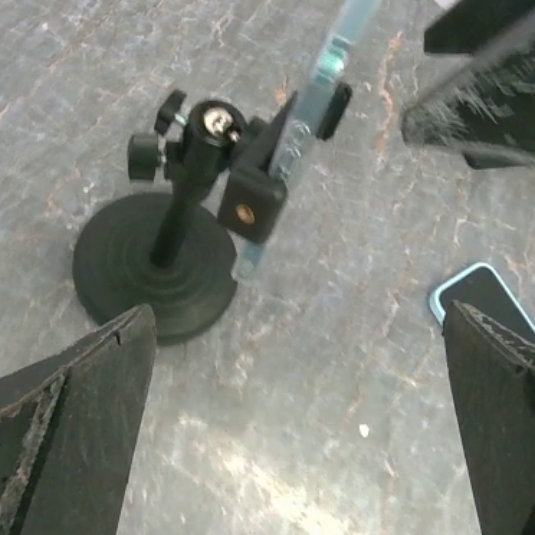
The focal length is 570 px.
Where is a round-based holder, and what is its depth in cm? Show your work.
Pixel: (190, 292)
Edge pixels: (77, 239), (234, 293)
Apparent size = sqrt((234 - 77)^2 + (293 - 239)^2) = 166 px
Real size: about 11.1 cm
Distance = focal length * real size / apparent size = 570 * 11.1 / 166 = 38.1 cm
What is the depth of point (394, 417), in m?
0.413
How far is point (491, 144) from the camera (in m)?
0.186
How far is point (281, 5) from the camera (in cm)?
55.4
